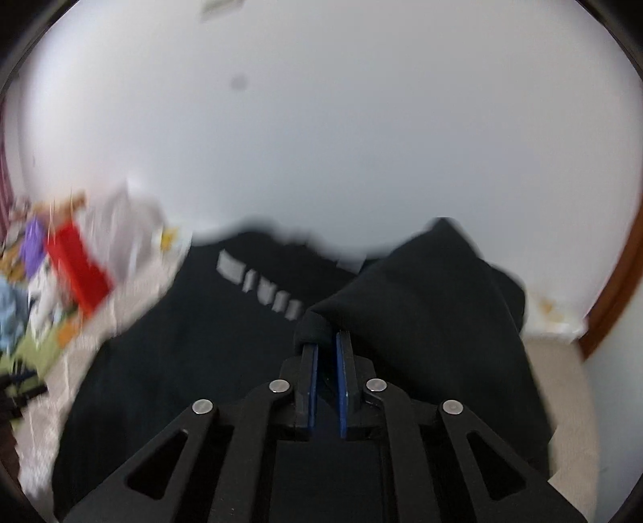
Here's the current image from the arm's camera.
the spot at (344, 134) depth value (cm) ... 31.0
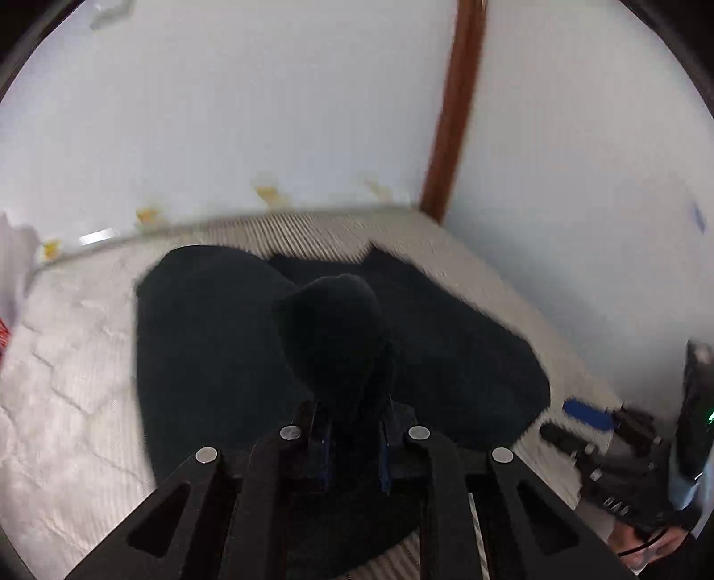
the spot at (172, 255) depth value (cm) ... 26.7
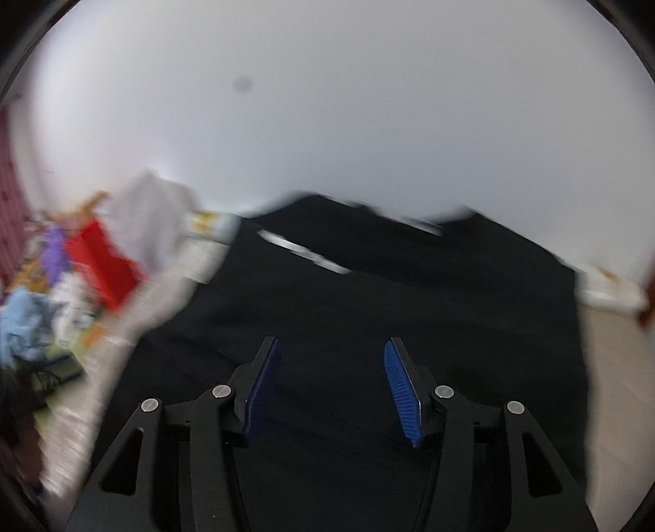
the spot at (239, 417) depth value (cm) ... 6.9
